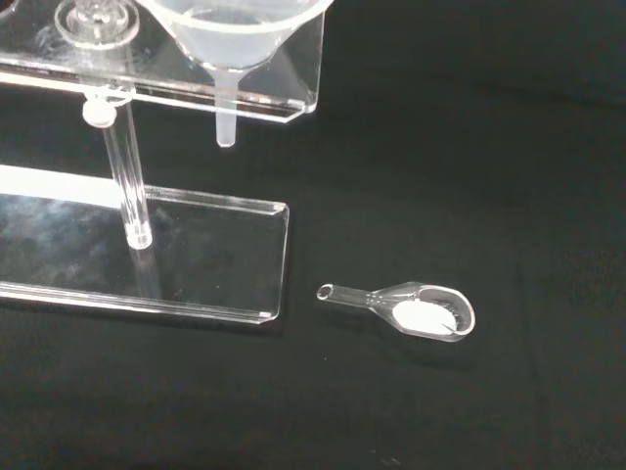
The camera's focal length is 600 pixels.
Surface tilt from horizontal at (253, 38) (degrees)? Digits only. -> 67
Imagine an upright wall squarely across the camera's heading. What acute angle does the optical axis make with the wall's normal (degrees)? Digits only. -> 55
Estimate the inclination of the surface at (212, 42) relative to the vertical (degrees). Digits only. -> 27
